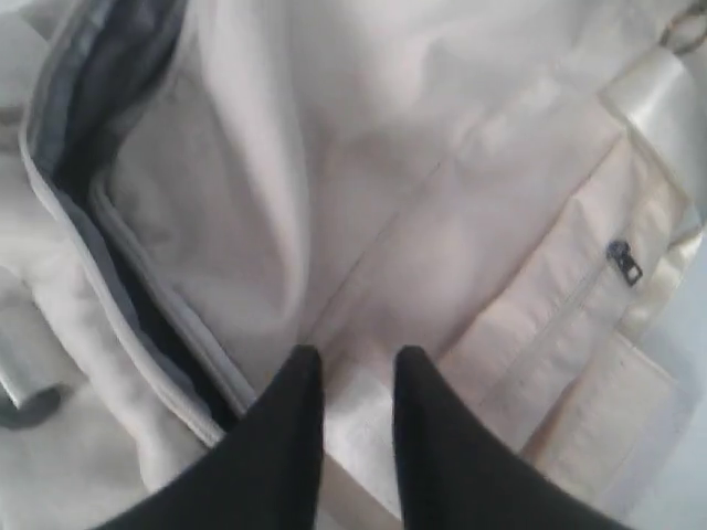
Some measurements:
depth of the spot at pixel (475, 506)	0.064 metres
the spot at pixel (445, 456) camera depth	0.076 metres
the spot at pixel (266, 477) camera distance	0.070 metres
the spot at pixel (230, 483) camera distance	0.068 metres
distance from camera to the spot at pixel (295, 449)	0.076 metres
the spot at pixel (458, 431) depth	0.083 metres
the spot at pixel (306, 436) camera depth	0.080 metres
